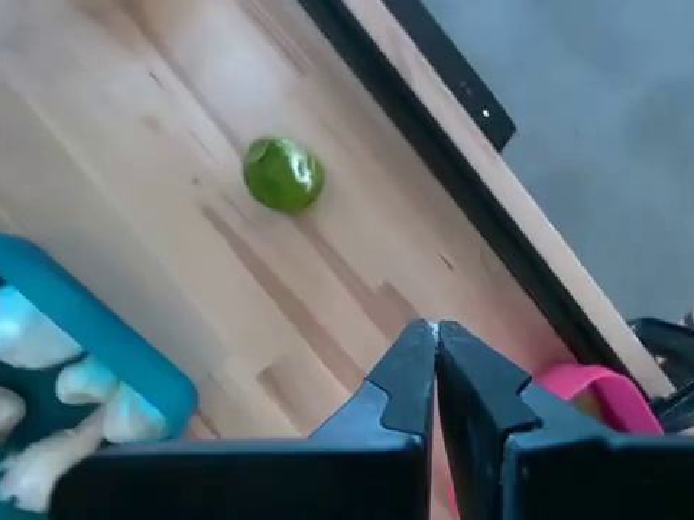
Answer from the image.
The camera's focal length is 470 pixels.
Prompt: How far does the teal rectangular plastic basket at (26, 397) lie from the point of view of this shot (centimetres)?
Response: 33 centimetres or so.

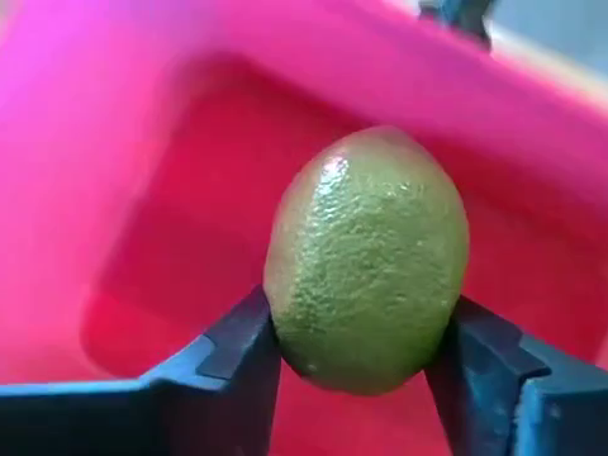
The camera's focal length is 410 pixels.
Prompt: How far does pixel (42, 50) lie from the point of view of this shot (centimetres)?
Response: 8 centimetres or so.

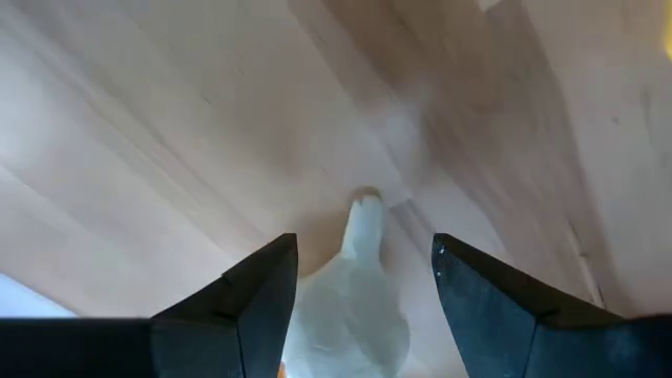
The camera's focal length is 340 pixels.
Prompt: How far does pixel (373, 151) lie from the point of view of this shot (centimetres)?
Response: 12 centimetres or so.

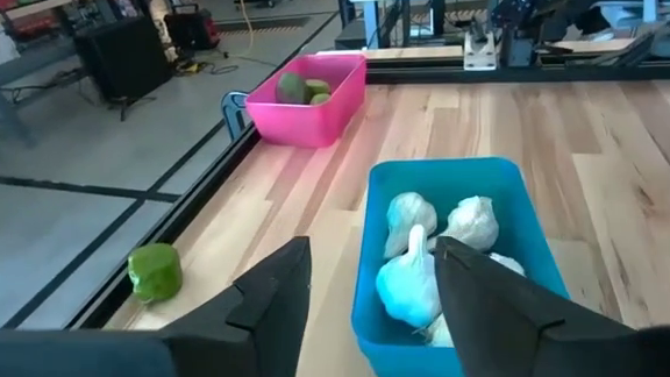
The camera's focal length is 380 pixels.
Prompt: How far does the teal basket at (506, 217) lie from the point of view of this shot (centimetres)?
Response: 33 centimetres or so.

